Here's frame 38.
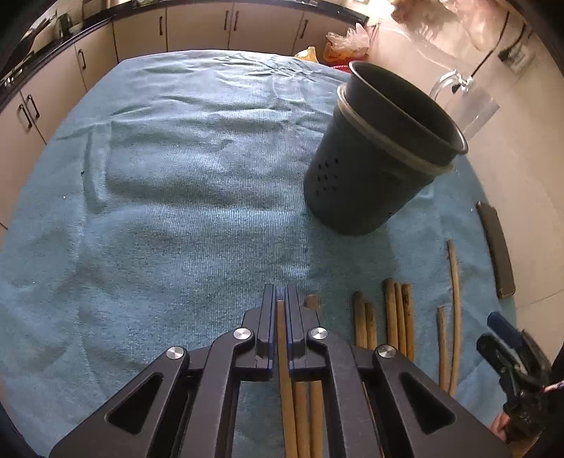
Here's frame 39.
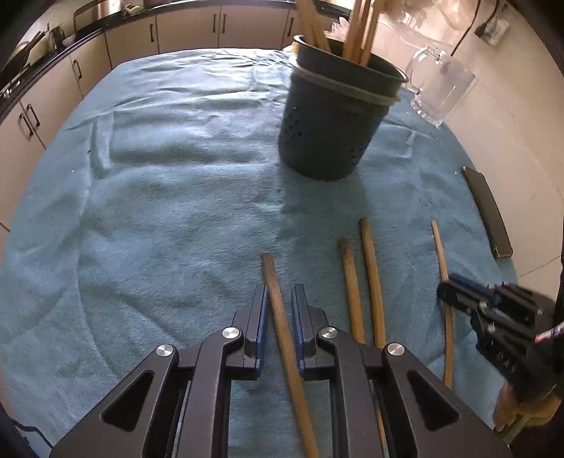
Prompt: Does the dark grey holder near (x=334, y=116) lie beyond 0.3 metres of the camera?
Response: No

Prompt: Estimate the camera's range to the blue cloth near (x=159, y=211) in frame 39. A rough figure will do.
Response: 0.14 metres

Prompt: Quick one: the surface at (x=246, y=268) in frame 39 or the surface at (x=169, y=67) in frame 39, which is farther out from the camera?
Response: The surface at (x=169, y=67) in frame 39

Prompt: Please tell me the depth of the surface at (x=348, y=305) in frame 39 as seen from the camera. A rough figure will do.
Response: 0.13 metres

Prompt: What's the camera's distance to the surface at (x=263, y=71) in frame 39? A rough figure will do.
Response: 0.25 metres

